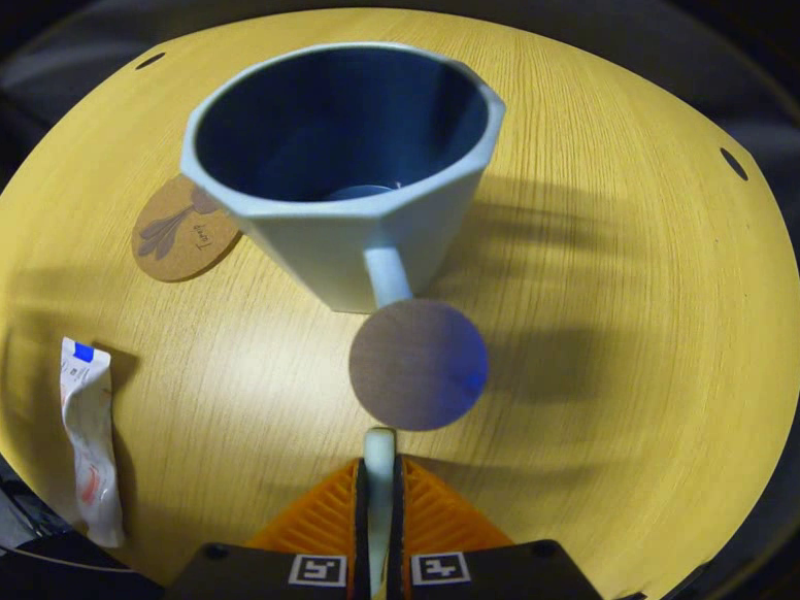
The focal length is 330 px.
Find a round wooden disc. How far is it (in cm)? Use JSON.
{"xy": [420, 364], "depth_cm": 3.9}
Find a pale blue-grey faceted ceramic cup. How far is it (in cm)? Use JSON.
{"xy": [338, 163], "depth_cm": 11.1}
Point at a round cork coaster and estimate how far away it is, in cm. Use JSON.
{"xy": [184, 230], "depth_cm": 14.6}
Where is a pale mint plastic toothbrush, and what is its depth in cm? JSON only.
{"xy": [377, 452], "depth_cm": 11.8}
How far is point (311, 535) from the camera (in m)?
0.078
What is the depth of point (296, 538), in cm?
7.6
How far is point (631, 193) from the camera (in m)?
0.137
